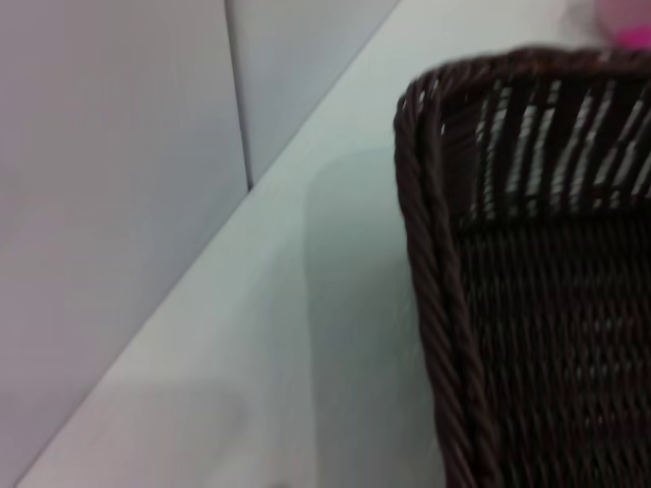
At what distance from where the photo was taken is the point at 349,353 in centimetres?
28.9

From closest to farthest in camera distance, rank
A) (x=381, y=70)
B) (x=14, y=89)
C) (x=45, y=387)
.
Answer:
(x=14, y=89) < (x=45, y=387) < (x=381, y=70)

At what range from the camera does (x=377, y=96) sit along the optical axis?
0.371m

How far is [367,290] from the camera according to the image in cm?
30.6

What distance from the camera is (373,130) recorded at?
357mm

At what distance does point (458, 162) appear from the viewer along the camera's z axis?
0.279m

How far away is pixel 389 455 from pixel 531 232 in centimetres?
13.4

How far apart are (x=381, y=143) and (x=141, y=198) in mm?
159

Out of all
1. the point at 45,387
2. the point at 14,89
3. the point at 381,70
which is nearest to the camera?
the point at 14,89

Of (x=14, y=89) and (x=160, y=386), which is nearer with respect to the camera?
(x=14, y=89)

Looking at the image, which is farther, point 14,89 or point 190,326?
point 190,326

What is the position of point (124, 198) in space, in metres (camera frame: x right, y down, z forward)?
(-0.071, -0.018, 0.229)

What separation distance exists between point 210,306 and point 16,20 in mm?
170

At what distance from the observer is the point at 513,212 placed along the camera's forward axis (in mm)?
317

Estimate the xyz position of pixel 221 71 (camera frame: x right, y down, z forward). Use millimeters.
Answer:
(-39, -69, 247)

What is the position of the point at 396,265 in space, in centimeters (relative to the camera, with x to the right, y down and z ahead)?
(3.9, 1.0, 31.4)

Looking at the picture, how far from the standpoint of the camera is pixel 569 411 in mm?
273

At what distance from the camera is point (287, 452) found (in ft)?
0.874

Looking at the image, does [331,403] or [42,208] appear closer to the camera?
[42,208]

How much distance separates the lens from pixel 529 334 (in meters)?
0.290

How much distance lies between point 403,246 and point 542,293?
0.071 m

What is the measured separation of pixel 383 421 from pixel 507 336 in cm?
7.1
